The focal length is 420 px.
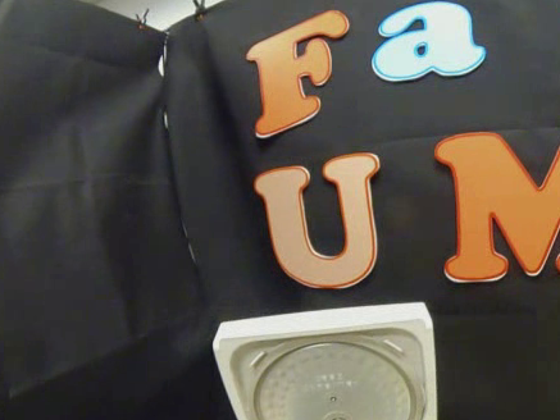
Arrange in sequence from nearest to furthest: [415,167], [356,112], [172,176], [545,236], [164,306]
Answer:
[545,236], [415,167], [356,112], [164,306], [172,176]

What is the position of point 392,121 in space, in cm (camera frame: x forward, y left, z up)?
(79.7, -21.4, 21.0)

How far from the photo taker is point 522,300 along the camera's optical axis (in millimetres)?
624

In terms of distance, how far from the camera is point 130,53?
1108 millimetres

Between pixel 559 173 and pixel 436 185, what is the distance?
23.2 centimetres

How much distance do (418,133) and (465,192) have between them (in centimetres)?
16.7

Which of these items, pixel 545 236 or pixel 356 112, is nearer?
pixel 545 236

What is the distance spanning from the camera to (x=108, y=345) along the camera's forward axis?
0.774 metres

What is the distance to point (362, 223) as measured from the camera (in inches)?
32.21

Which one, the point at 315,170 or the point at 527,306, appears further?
the point at 315,170

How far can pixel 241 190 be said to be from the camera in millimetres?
1049

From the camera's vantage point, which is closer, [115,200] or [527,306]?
[527,306]

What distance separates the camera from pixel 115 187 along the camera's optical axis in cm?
94.8

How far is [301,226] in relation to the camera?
91.4 centimetres

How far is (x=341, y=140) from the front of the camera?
2.829ft

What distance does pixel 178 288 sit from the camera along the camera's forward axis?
3.310 feet

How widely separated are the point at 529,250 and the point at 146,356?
2.757 feet

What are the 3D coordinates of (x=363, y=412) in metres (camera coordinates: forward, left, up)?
(0.384, -0.078, -0.246)

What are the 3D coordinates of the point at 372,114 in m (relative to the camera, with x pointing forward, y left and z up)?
(0.826, -0.177, 0.229)

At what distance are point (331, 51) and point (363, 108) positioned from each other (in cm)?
20.2

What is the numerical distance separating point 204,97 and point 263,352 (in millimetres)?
930

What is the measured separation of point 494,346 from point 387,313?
1.426 ft

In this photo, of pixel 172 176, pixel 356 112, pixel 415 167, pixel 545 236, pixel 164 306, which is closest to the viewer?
pixel 545 236
